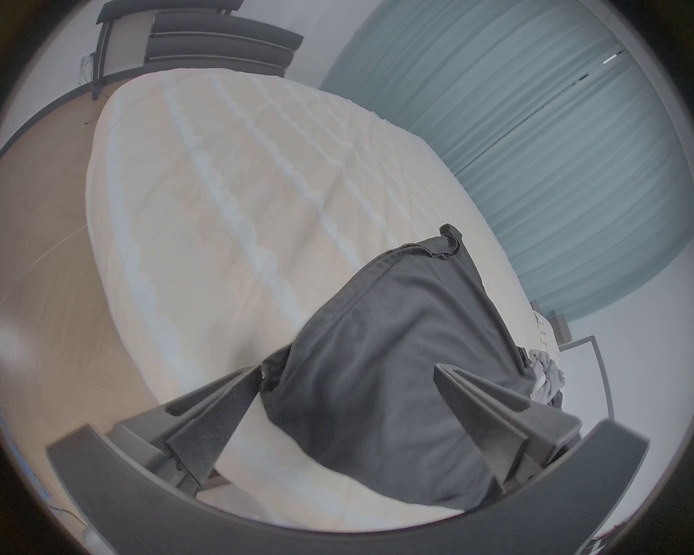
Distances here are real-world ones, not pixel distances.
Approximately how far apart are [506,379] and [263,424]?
16.15 inches

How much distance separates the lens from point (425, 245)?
24.6cm

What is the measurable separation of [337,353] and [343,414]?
0.04 m

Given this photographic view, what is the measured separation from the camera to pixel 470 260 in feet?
1.09

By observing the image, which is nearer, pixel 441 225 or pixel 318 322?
pixel 318 322

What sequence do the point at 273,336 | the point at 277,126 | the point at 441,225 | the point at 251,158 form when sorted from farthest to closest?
the point at 441,225 > the point at 277,126 > the point at 251,158 > the point at 273,336

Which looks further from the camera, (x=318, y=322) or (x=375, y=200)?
(x=375, y=200)

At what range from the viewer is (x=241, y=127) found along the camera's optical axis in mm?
157

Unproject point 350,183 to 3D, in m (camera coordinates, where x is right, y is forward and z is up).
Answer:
(0.006, 0.219, 0.117)

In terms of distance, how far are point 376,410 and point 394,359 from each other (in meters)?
0.04

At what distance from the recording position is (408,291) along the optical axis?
185 millimetres

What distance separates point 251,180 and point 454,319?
0.27 metres

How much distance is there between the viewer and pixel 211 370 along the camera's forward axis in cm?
8.0

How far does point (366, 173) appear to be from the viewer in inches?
9.99

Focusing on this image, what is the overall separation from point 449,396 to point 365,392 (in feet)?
0.19

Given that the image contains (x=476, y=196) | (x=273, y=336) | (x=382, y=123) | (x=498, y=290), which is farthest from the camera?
(x=476, y=196)

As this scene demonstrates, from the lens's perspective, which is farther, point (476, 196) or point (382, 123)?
point (476, 196)

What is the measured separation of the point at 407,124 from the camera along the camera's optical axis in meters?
1.20

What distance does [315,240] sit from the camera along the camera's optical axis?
153mm

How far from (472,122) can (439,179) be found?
3.289 ft

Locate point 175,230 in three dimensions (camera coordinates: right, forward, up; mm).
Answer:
(-110, 93, 30)

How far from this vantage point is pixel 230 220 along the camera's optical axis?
0.382ft

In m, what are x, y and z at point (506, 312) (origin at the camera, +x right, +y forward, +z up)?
(0.452, 0.419, -0.100)
